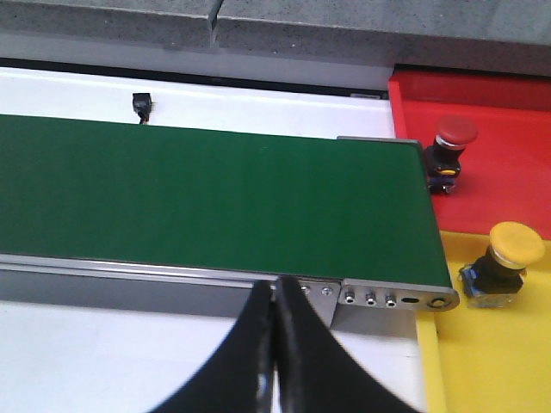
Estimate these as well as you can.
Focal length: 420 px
Query: Would the horizontal pixel coordinate of the centre be larger than that of the red button near 456,129?
[a] no
[b] yes
Result: a
Query: For a narrow frame that holds only half the photo, left or right, which half should go in so the part of the yellow tray near 486,356 is included?
[a] right
[b] left
Result: a
Query: If this image were split down the middle into two tiles, which tile would hold the yellow cap near 517,245, right or left?
[a] left
[b] right
Result: b
